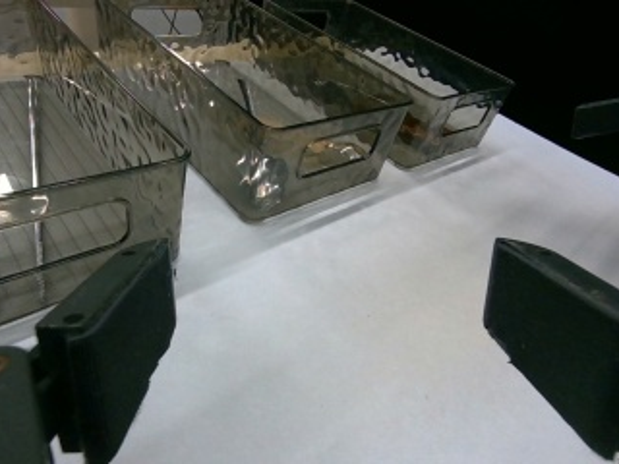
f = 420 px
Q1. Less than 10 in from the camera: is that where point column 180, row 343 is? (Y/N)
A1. Y

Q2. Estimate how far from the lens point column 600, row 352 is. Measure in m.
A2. 0.069 m

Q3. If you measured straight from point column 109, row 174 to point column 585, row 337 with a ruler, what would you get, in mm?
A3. 180 mm

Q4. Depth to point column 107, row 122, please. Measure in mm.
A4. 278 mm

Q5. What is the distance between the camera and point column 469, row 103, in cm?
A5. 40.2 cm

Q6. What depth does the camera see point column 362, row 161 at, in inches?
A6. 13.5 in

